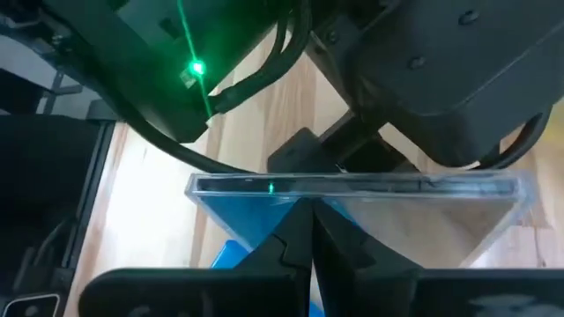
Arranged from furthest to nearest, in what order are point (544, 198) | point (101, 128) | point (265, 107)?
point (101, 128) → point (265, 107) → point (544, 198)

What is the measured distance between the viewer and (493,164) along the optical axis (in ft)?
0.36

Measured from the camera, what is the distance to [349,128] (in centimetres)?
15.3

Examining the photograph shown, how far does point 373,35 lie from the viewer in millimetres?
110

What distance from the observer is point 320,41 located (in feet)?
0.39

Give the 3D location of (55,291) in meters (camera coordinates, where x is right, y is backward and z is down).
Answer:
(-0.222, -0.277, 0.128)

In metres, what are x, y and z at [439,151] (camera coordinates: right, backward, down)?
(0.051, -0.093, -0.003)

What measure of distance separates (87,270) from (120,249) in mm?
43

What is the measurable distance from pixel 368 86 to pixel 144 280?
100 millimetres

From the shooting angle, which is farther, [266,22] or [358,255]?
[266,22]

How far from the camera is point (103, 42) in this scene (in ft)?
0.25

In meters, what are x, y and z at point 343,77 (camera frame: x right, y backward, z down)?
(0.027, -0.125, -0.037)

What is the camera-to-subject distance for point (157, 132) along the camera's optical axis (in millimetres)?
100

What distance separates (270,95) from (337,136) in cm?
14.0

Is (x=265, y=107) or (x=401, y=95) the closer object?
(x=401, y=95)

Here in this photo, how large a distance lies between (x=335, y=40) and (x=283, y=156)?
75 mm

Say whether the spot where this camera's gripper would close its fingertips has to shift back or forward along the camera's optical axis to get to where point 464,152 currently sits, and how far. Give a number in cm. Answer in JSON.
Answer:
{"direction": "back", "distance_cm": 2.0}

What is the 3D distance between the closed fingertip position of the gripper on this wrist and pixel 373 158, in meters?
0.06

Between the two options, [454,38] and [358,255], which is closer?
[358,255]

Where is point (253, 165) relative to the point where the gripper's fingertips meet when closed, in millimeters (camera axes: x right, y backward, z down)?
(-37, -155, -13)

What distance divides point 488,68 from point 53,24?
116mm

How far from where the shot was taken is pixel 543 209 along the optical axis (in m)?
0.20

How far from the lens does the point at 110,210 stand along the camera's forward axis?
0.30 m

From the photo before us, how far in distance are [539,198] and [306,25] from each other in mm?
208

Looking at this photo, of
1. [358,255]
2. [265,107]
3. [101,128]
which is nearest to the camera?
[358,255]

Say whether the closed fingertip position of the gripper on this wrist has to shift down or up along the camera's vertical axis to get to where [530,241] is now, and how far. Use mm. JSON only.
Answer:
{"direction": "down", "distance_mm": 37}

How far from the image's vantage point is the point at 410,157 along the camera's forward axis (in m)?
0.23
